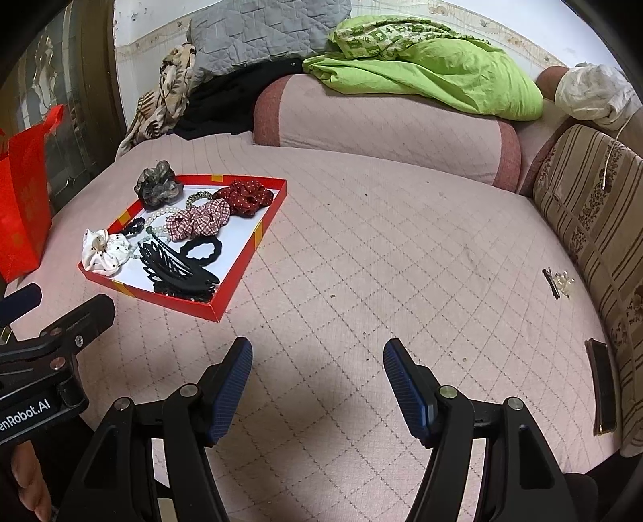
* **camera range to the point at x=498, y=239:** 0.354 m
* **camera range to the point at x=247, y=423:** 0.171 m
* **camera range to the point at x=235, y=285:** 0.264 m
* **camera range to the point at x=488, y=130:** 0.469 m
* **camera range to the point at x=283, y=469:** 0.149 m
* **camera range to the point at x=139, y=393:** 0.172 m
